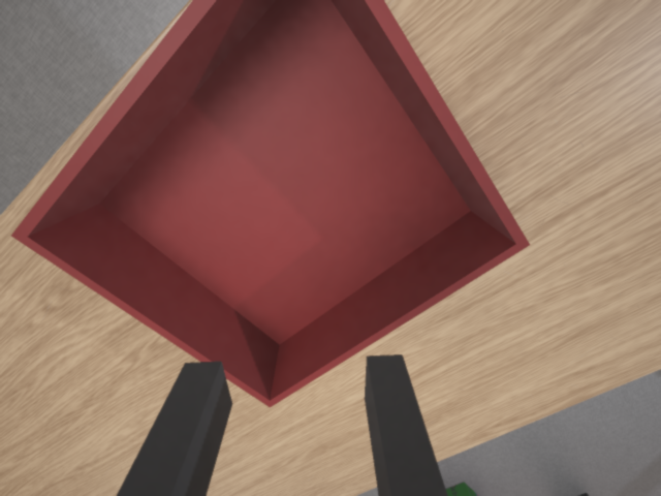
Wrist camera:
State the lateral offset of the spot at pixel (567, 12) with respect to the gripper tips. Report lengths in centimeters. A rough figure will do. Return JSON. Count right as positive. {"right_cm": 19}
Where is the bin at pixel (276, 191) relative to my fingertips, in my own frame, in centimeters? A rough figure will do. Return JSON. Positive means right and up and forward. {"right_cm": -3, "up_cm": 1, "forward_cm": 18}
so is the spot at pixel (484, 363) left of the tool tip or what
Return JSON. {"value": false}
Along the gripper's pointing direction, would the spot at pixel (484, 363) lie beyond a 43 centimetres advance? Return JSON. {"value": false}
For the spot at pixel (444, 225), what's the left/right correction for the gripper, in centimeters? A rough figure will do. Return JSON. Positive means right. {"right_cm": 13}
